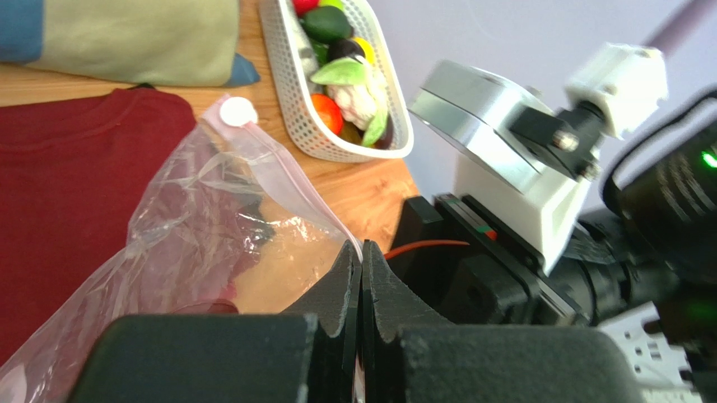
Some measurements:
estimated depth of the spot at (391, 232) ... 655 mm
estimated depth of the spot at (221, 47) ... 434 mm
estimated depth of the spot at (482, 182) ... 149 mm
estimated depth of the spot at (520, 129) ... 102 mm
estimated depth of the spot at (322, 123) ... 487 mm
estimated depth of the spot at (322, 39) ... 587 mm
